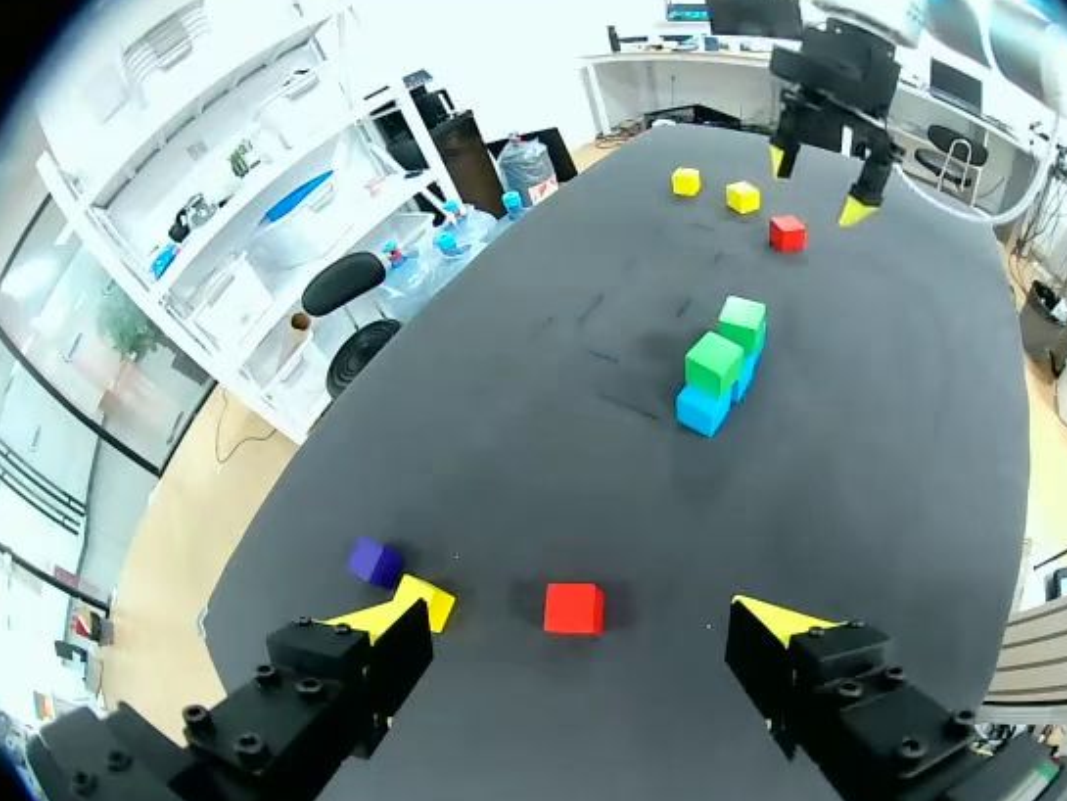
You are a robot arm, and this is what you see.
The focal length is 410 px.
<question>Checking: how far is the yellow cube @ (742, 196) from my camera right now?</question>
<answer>I'd estimate 40.6 cm.</answer>
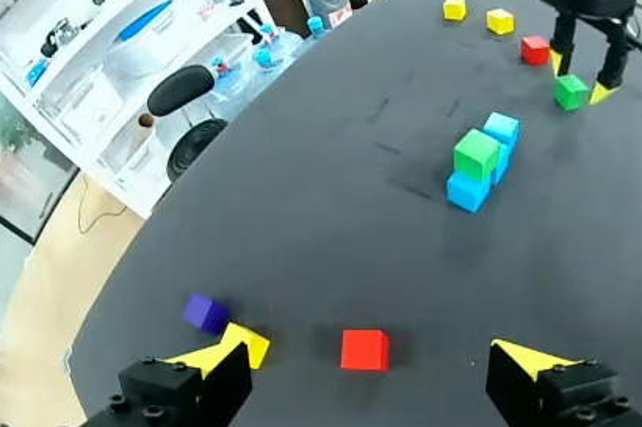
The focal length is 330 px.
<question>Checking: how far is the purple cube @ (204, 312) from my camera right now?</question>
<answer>I'd estimate 27.7 cm.</answer>
